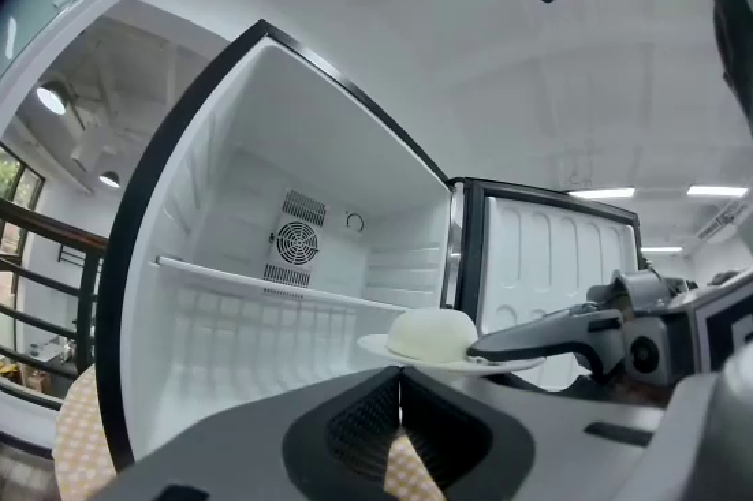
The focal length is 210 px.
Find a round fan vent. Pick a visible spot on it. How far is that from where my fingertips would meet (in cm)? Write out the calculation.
Where the fingertips would meet: at (406, 363), depth ≈ 11.0 cm
Round fan vent: at (297, 238), depth ≈ 35.6 cm
Forward = object depth - fingertip depth = 35.6 - 11.0 = 24.6 cm
Right of the fingertips ≈ -18.3 cm
Down from the fingertips ≈ -10.9 cm
Straight-line distance = √(forward² + right² + down²) = √(24.6² + (-18.3)² + (-10.9)²) = 32.5 cm
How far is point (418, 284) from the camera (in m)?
0.374
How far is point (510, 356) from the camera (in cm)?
12.4
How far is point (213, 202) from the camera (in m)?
0.257
